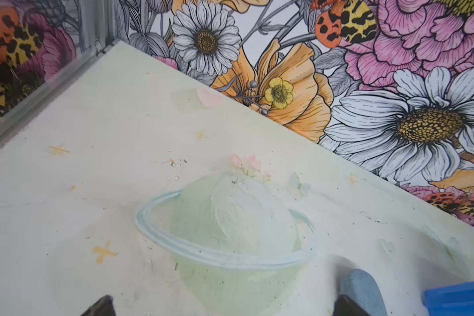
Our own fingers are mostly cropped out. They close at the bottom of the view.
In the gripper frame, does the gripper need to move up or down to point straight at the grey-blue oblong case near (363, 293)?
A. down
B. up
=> A
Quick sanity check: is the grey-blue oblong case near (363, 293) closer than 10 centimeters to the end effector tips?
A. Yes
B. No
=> B
